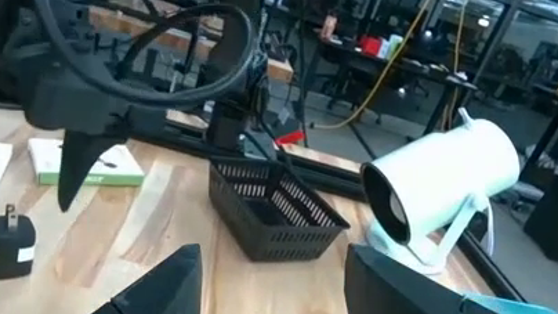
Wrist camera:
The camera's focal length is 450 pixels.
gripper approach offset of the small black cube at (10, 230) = 20.5 centimetres
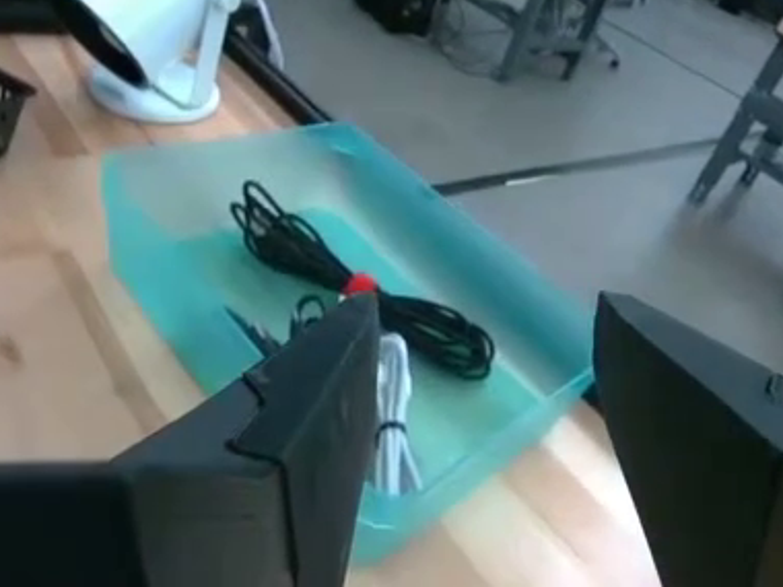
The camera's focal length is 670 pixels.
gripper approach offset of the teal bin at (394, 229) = 35.1 centimetres
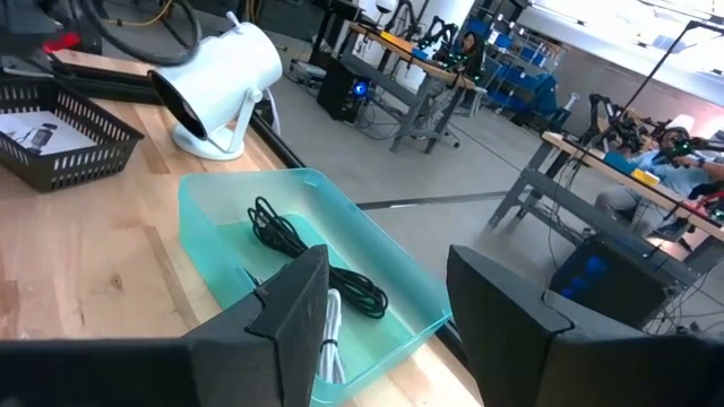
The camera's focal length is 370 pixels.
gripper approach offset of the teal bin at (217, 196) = 27.3 centimetres
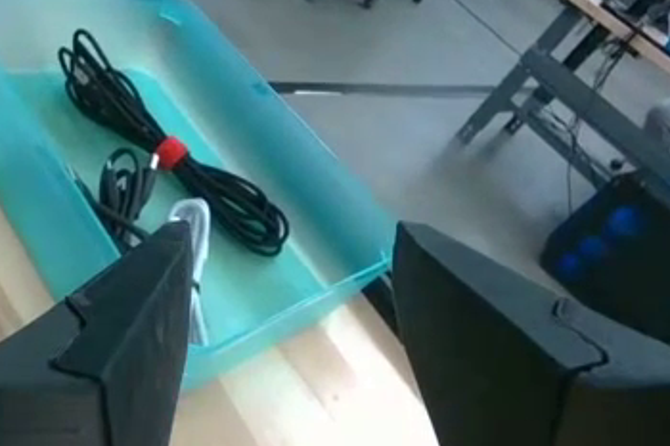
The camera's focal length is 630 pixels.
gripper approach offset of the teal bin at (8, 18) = 28.2 centimetres
